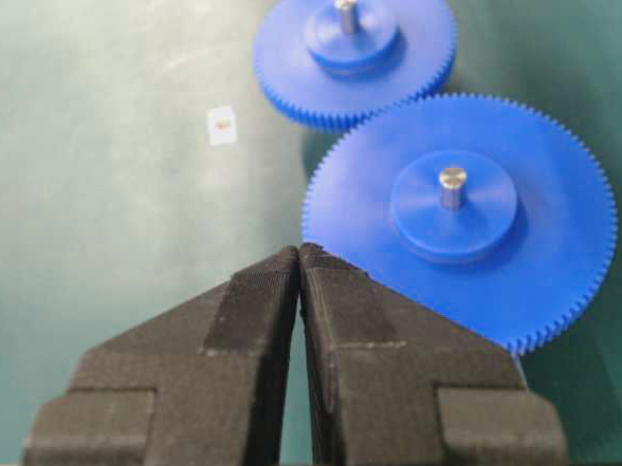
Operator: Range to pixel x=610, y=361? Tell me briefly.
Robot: It's 33.2 cm away.
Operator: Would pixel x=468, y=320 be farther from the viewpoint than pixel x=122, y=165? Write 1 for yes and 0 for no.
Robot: 0
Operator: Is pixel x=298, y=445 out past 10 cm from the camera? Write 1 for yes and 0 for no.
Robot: 1
